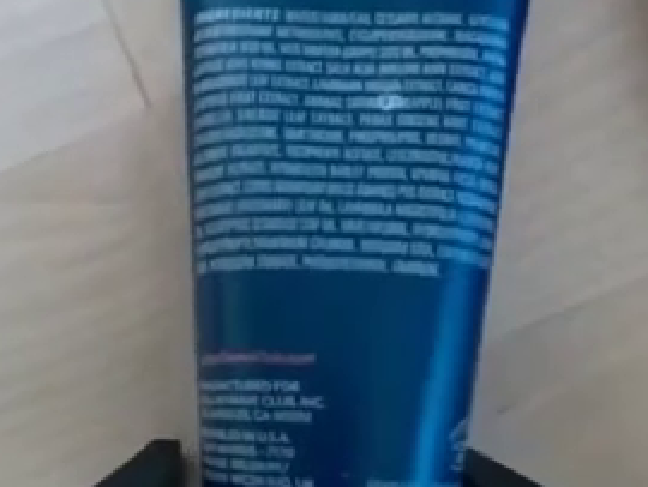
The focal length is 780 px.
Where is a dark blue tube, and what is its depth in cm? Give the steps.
Position in the image: (349, 207)
Opposite edges: (195, 322), (481, 322)
Size in the image = 481 - 195 = 286 px
Physical size ≈ 3.1 cm
Distance from the camera = focal length × physical size / size in the image = 780 × 3.1 / 286 = 8.5 cm
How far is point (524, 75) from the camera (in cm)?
9.7
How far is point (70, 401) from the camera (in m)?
0.10
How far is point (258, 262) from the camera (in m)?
0.08
